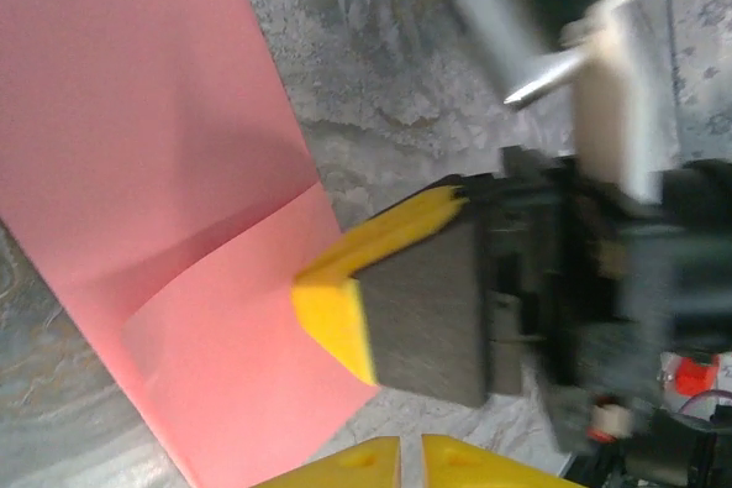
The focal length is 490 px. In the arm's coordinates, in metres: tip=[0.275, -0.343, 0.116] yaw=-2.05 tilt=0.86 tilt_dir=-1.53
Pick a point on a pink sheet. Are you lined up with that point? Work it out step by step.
Pink sheet: at (152, 142)
Spot straight below the gripper: (199, 371)
Offset right in the picture ≈ -0.013 m
Offset up in the picture ≈ 0.075 m
Picture right, in the arm's axes = (cos(yaw), sin(yaw)) = (cos(-2.05), sin(-2.05)) = (-0.461, -0.887)
Picture up, in the arm's axes = (-sin(yaw), cos(yaw)) = (0.887, -0.461)
Move = offset right × picture right + offset up × picture up = -0.013 × (-0.461, -0.887) + 0.075 × (0.887, -0.461) = (0.073, -0.023) m
New position = tip + move = (0.275, -0.343) + (0.073, -0.023) = (0.348, -0.366) m
Length of the move = √(0.073² + (-0.023)²) = 0.077 m
Lined up (within 0.02 m)? 0.077 ≥ 0.02, so no
